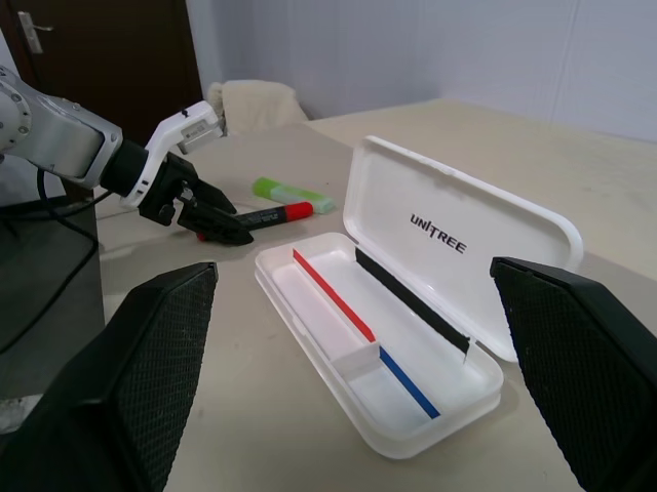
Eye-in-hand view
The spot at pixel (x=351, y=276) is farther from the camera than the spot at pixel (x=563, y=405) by 26.0 centimeters.
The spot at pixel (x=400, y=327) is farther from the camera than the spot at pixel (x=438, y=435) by 7.0 centimeters.
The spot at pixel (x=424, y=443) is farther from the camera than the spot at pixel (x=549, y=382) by 12.8 centimeters.
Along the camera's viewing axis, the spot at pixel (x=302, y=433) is 21.6 centimeters out.
